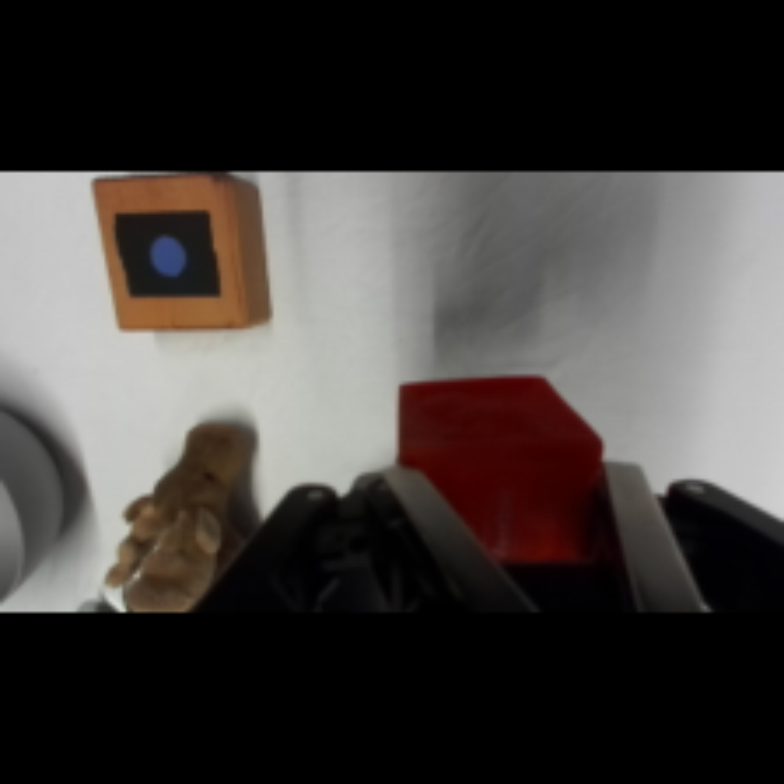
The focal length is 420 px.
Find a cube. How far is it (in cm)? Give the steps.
Pixel: (183, 250)
Endpoints: (105, 260), (265, 244)
Size in the image = sqrt((265 - 105)^2 + (260 - 244)^2) = 161 px
Real size ≈ 9.4 cm
Distance from the camera = focal length * real size / size in the image = 420 * 9.4 / 161 = 24.5 cm
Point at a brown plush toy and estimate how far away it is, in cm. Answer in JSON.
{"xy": [180, 540], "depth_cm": 25.4}
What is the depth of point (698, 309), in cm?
25.2
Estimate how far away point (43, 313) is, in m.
0.311
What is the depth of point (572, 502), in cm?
11.9
